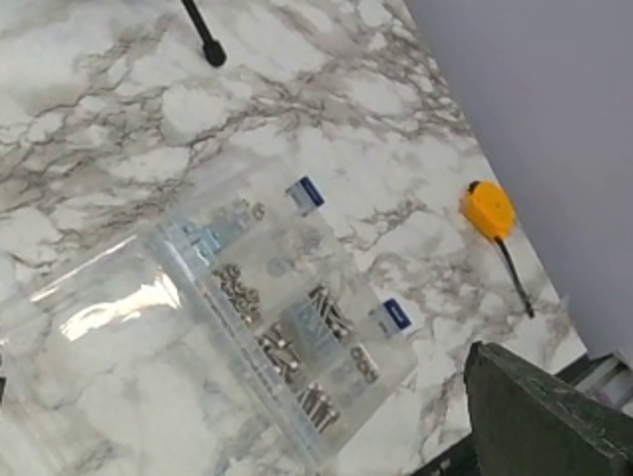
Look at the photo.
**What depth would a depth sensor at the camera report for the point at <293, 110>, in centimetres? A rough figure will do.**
71

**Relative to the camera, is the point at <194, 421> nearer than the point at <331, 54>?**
yes

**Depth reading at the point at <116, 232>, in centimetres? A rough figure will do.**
53

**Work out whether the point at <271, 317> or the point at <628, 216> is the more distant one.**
point at <628, 216>

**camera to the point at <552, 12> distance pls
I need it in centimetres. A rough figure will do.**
86

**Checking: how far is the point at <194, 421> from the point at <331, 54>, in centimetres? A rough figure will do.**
43

